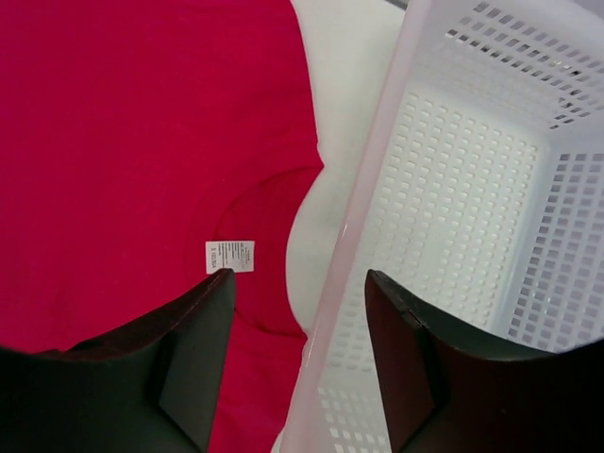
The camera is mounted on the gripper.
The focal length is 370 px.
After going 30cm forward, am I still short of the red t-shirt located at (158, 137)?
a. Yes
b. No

b.

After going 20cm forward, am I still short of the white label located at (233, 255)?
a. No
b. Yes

a.

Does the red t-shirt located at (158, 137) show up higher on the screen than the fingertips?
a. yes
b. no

a.

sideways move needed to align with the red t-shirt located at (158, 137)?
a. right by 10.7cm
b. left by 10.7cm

b.

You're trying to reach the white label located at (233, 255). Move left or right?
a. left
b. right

a.

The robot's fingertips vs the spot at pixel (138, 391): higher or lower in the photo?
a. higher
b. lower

a.

